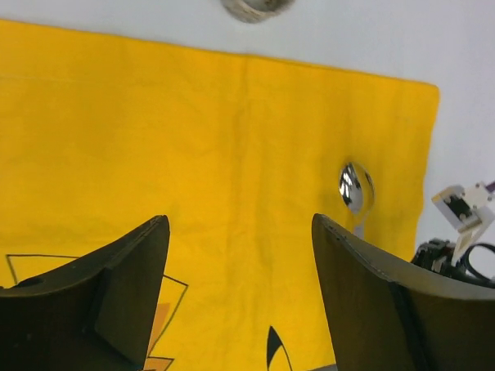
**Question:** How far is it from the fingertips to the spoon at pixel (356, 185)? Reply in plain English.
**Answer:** Straight-line range from the fingertips to the spoon at pixel (356, 185): 28.8 cm.

